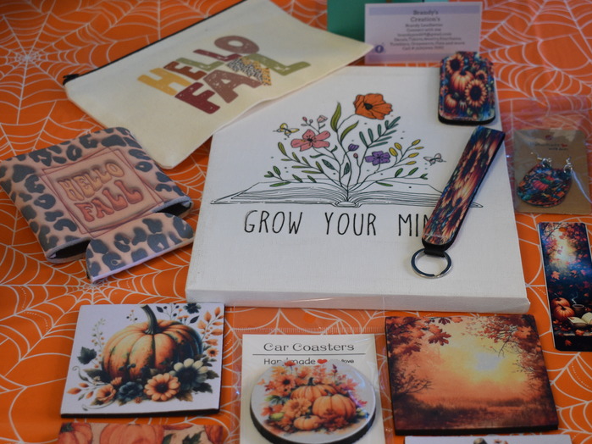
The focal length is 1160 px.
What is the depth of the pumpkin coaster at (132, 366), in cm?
69.1
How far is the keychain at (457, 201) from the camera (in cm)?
77.4
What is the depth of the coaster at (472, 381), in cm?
67.6
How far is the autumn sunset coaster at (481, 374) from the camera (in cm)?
67.6
